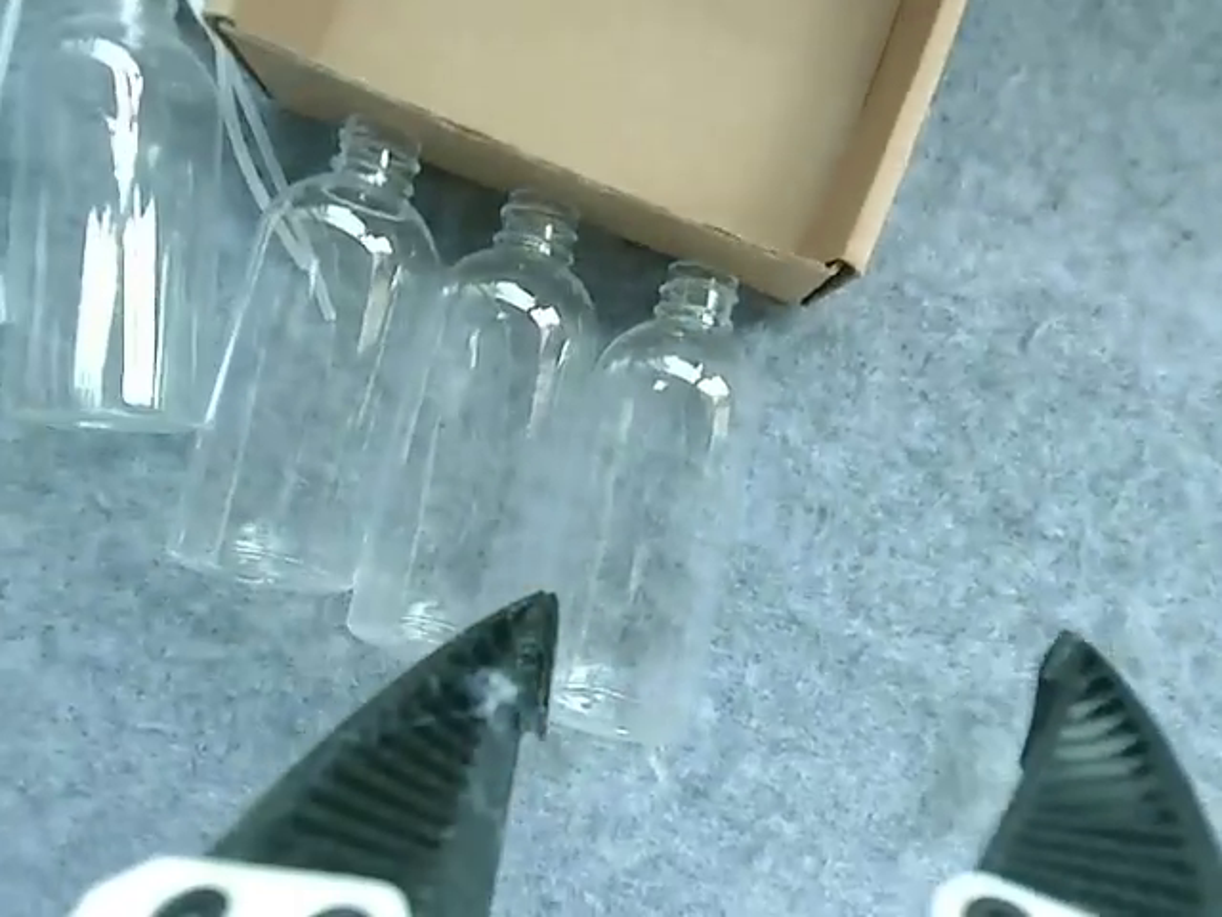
Prompt: Cropping away the half of the image with the bottle @ x=319, y=367, which half would be kept, left or right?
Response: right

Prompt: For a narrow frame that holds only half the photo, right or left, which half should go in so the bottle @ x=319, y=367 is included?
Response: left

